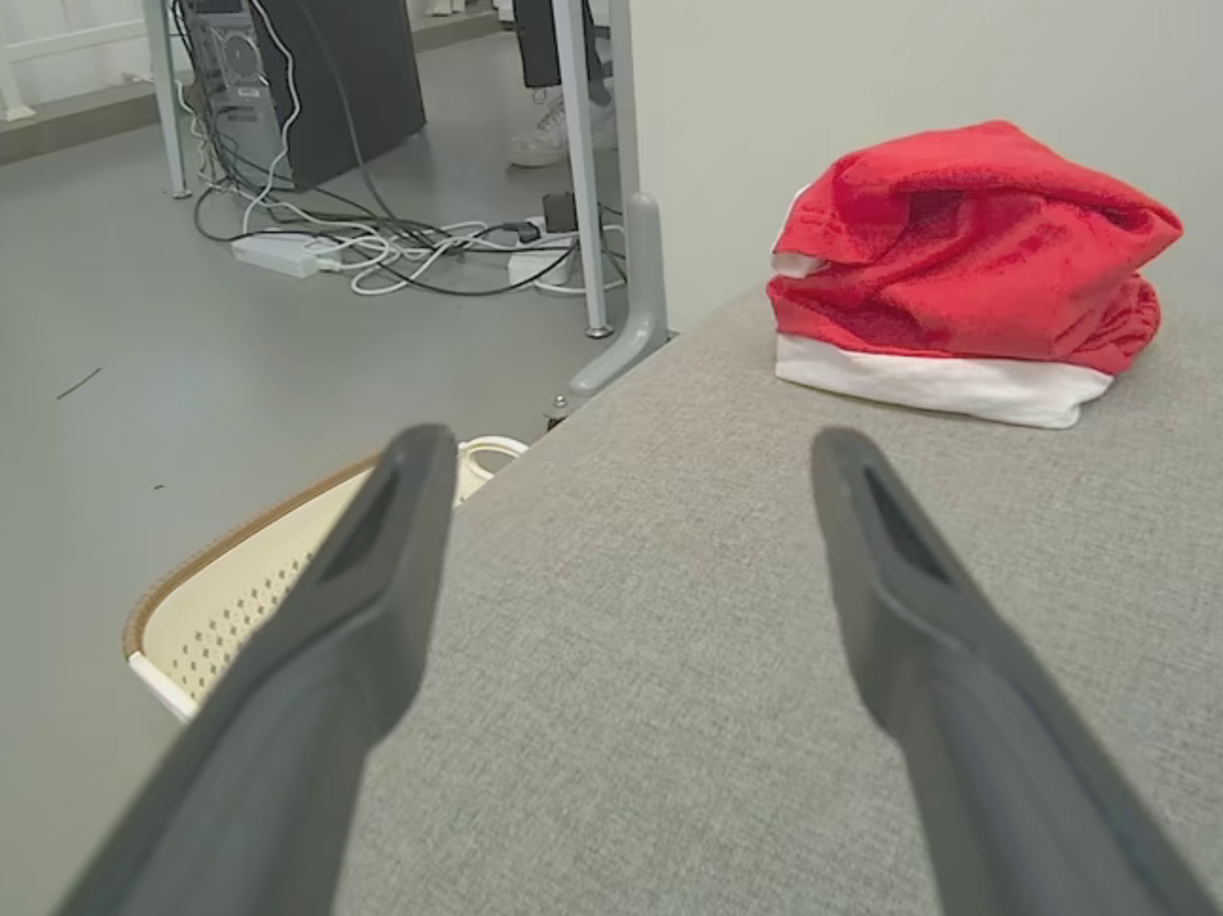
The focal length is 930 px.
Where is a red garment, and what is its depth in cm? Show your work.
Position in the image: (979, 243)
Edges: (787, 223), (1154, 257)
Apparent span = √((1154 - 787)² + (257 - 223)²) = 369 px
Actual span ≈ 13.9 cm
Distance = focal length × actual span / apparent span = 930 × 13.9 / 369 = 35.0 cm
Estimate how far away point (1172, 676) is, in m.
0.25
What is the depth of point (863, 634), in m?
0.08
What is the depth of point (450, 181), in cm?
190.6
